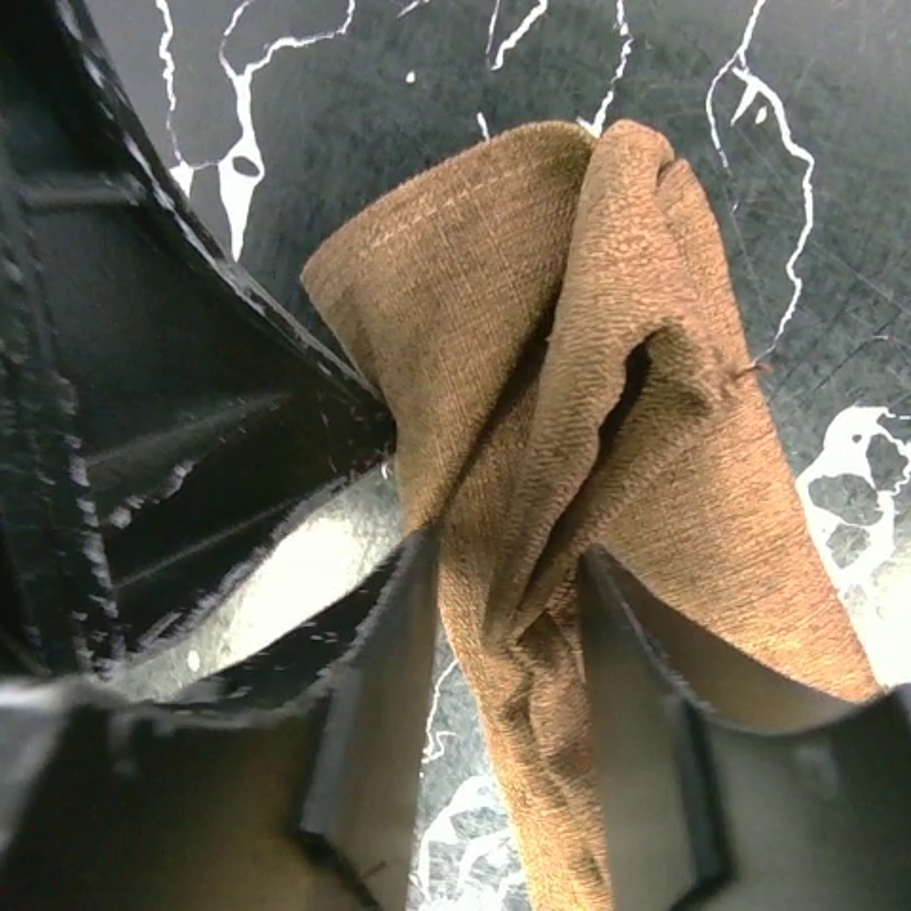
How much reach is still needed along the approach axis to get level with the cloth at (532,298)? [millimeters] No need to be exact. The cloth is 31 millimeters ahead.
